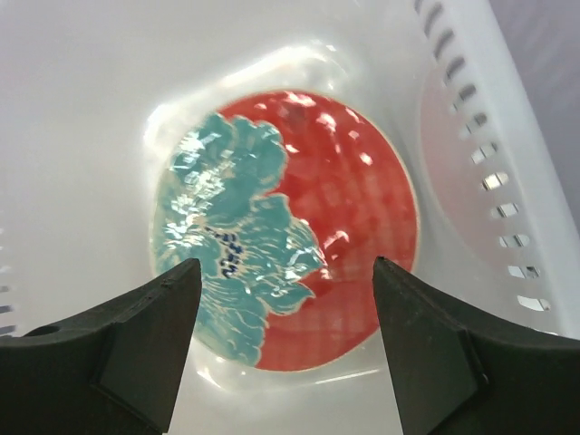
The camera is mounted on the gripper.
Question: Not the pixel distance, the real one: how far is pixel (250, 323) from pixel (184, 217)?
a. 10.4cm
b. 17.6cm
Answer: a. 10.4cm

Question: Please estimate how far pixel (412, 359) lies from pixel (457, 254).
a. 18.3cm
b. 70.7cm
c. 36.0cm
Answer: a. 18.3cm

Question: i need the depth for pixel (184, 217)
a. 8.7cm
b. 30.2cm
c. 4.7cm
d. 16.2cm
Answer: b. 30.2cm

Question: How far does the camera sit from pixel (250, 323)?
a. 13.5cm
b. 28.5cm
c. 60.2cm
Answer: b. 28.5cm

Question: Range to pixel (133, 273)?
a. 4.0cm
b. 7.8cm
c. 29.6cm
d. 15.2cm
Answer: c. 29.6cm

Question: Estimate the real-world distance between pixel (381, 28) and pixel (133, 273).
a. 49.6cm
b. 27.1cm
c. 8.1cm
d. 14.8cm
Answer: b. 27.1cm

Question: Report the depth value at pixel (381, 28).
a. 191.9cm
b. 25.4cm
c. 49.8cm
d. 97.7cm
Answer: b. 25.4cm

